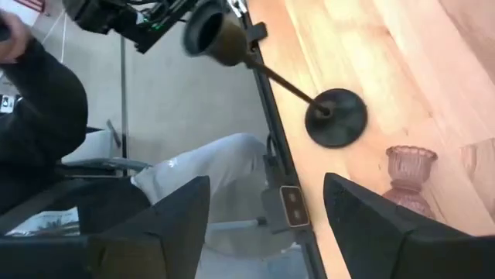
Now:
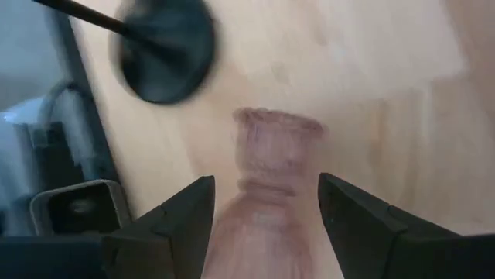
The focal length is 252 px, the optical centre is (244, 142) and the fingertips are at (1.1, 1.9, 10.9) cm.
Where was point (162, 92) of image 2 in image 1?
[334, 141]
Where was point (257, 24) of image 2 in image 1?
[393, 108]
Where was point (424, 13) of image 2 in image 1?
out of view
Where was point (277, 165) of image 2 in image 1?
[412, 173]
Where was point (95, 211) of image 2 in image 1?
[296, 201]
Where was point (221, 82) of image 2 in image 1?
[370, 136]
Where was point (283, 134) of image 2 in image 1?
[416, 158]
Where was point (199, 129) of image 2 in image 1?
[356, 161]
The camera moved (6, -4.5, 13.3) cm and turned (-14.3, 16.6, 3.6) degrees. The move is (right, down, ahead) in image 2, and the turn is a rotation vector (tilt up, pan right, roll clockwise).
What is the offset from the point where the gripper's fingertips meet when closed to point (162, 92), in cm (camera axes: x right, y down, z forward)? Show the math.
Match in image 1: (334, 141)
Lens distortion: small
Corrected for the turn = (334, 141) rotated by (14.3, -16.6, -3.6) degrees = (257, 75)
Parallax in x = 257 - 162 = 95 px
Pixels from centre = 257 - 244 = 13 px
Depth = (focal length × move right - pixels from centre × move ahead) / parallax = (252 × 6 - 13 × 13.3) / 95 = (1512 - 172.9) / 95 = 1339.1 / 95 = 14.1 cm
Right of the camera = (x - centre x) × depth / focal length = (162 - 244) × 14.1 / 252 = -4.6 cm
Down from the camera = (y - centre y) × depth / focal length = (92 - 142) × 14.1 / 252 = -2.8 cm
Offset = (right, down, depth) - fingertips = (-4.6, -2.8, 14.1) - (1.1, 1.9, 10.9) = (-5.7, -4.7, 3.2) cm
Is that point where the fingertips would close? no
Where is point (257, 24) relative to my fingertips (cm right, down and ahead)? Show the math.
Match in image 1: (393, 108)
Lens distortion: small
Corrected for the turn = (393, 108) rotated by (14.3, -16.6, -3.6) degrees = (309, 41)
Parallax in x = 309 - 257 = 52 px
Pixels from centre = 309 - 244 = 65 px
Depth = (focal length × move right - pixels from centre × move ahead) / parallax = (252 × 6 - 65 × 13.3) / 52 = (1512 - 864.5) / 52 = 647.5 / 52 = 12.5 cm
Right of the camera = (x - centre x) × depth / focal length = (257 - 244) × 12.5 / 252 = 0.6 cm
Down from the camera = (y - centre y) × depth / focal length = (24 - 142) × 12.5 / 252 = -5.9 cm
Offset = (right, down, depth) - fingertips = (0.6, -5.9, 12.5) - (1.1, 1.9, 10.9) = (-0.5, -7.8, 1.6) cm
Is that point where the fingertips would close? no
